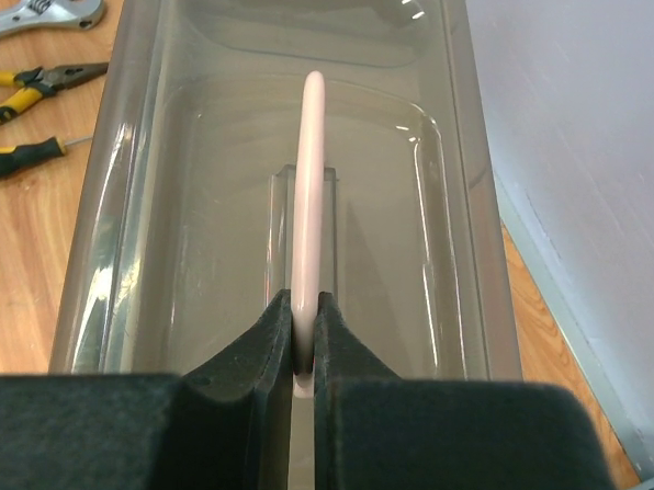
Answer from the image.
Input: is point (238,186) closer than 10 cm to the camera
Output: No.
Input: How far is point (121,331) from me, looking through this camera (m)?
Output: Roughly 0.167 m.
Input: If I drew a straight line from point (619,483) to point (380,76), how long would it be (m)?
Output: Roughly 0.417 m.
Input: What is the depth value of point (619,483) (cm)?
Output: Roughly 38.5 cm.
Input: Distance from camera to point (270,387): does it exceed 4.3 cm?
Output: Yes.
